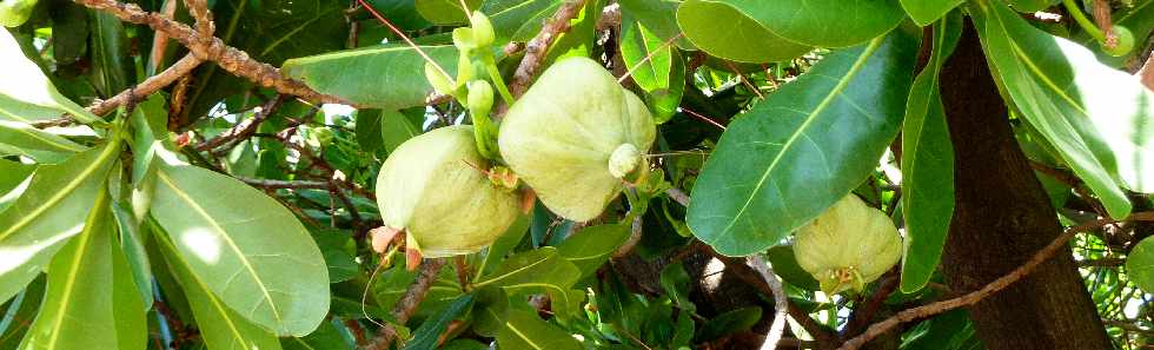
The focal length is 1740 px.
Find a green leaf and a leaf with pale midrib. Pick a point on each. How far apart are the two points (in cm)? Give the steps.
Green leaf: at (927, 165), depth: about 115.7 cm
Leaf with pale midrib: at (802, 147), depth: about 113.5 cm
Gap in the image plane: about 8.6 cm
Depth gap = 115.7 - 113.5 = 2.2 cm
Distance = sqrt(gap in the image plane^2 + depth gap^2) = sqrt(8.6^2 + 2.2^2) = 8.9 cm
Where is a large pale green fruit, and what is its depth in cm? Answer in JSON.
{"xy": [576, 137], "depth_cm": 103.3}
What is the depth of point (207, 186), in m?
1.214
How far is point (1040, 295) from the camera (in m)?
1.485
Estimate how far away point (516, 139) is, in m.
1.034
